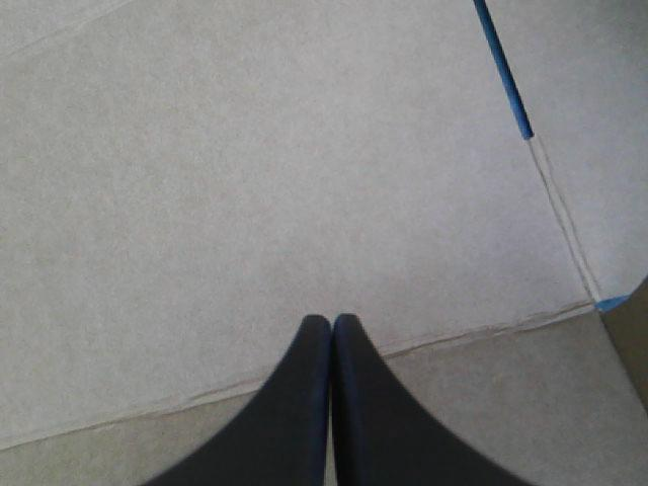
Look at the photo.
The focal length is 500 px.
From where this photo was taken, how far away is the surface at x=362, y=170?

Roughly 19.3 centimeters.

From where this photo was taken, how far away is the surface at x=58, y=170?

Roughly 22.9 centimeters.

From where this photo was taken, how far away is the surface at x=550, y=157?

Roughly 17.6 centimeters.

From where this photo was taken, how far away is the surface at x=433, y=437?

Roughly 7.1 centimeters.

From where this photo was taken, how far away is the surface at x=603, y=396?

Roughly 15.7 centimeters.

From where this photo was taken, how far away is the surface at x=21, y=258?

Roughly 23.1 centimeters.

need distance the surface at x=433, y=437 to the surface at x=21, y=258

Close to 22.2 centimeters.

